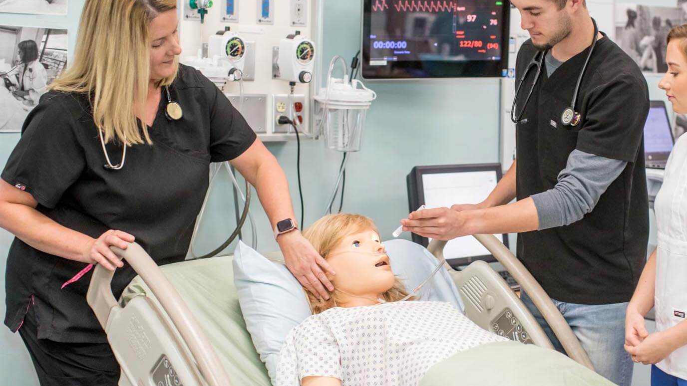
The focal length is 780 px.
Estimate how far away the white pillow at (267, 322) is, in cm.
186.2
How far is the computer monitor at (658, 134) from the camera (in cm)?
355.3
